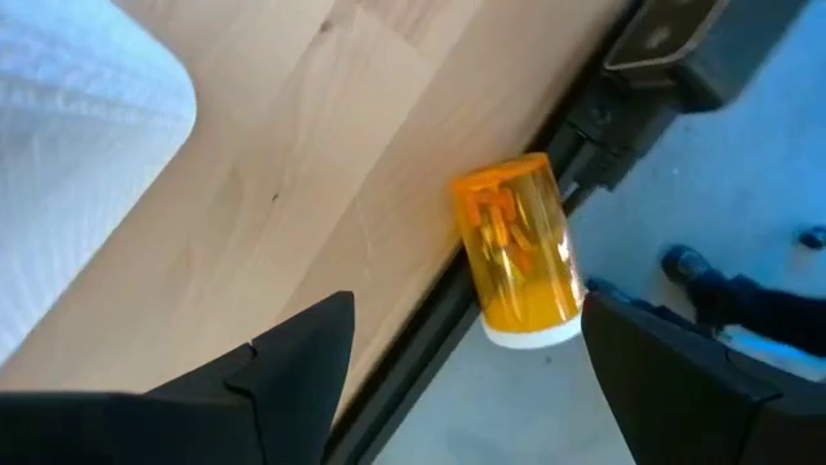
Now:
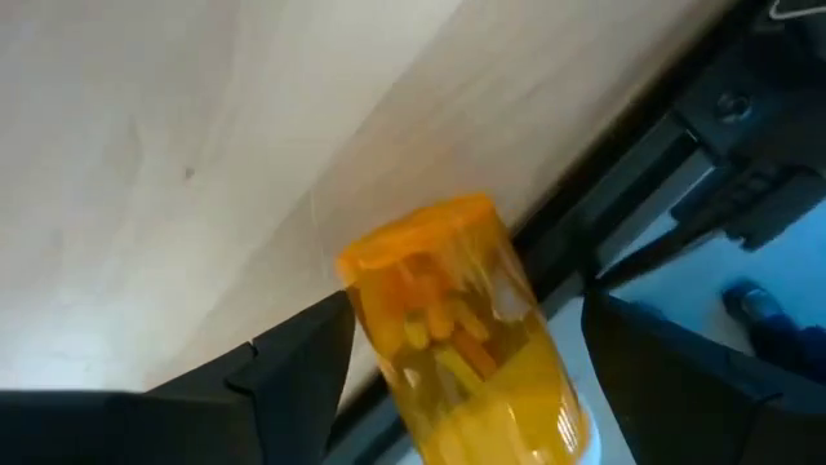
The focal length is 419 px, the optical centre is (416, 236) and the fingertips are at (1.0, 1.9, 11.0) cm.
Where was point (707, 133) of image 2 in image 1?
[588, 131]
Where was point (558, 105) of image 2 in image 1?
[502, 124]
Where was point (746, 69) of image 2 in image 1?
[604, 93]
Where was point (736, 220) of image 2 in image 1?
[601, 176]
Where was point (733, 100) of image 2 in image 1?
[599, 111]
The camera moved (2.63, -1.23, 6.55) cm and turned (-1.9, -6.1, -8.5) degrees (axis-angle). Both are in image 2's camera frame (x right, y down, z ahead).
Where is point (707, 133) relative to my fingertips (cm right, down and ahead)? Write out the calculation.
Match in image 1: (588, 131)
Lens distortion: small
Corrected for the turn = (588, 131) rotated by (1.9, 6.1, 8.5) degrees = (660, 142)
Shift in x = 660 − 707 = -47 px
Pixels from centre = 660 − 416 = 244 px
Depth = (focal length × move right − pixels from centre × move ahead) ÷ shift = (419 × 2.63 − 244 × 6.55) ÷ (-47) = (1101.97 − 1598.2) ÷ (-47) = -496.23 ÷ (-47) = 10.6 cm
Right of the camera = (x − centre x) × depth ÷ focal length = (707 − 416) × 10.6 ÷ 419 = 7.4 cm
Down from the camera = (y − centre y) × depth ÷ focal length = (133 − 236) × 10.6 ÷ 419 = -2.6 cm
From the fingertips = (right, down, depth) − fingertips = (7.4, -2.6, 10.6) − (1.0, 1.9, 11.0) = (6.4, -4.5, -0.4) cm
If I closed now, would that point be between the fingertips? no
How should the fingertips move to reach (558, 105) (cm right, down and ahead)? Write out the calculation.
Match in image 1: (502, 124)
Lens distortion: small
Corrected for the turn = (502, 124) rotated by (1.9, 6.1, 8.5) degrees = (568, 123)
Shift in y = 123 − 105 = 18 px
Pixels from centre = 123 − 236 = -113 px
Depth = (focal length × move down − pixels from centre × move ahead) ÷ shift = (419 × (-1.23) − (-113) × 6.55) ÷ 18 = (-515.37 − (-740.15)) ÷ 18 = 224.78 ÷ 18 = 12.5 cm
Right of the camera = (x − centre x) × depth ÷ focal length = (558 − 416) × 12.5 ÷ 419 = 4.2 cm
Down from the camera = (y − centre y) × depth ÷ focal length = (105 − 236) × 12.5 ÷ 419 = -3.9 cm
From the fingertips = (right, down, depth) − fingertips = (4.2, -3.9, 12.5) − (1.0, 1.9, 11.0) = (3.2, -5.8, 1.5) cm
If I closed now, would that point be between the fingertips? no
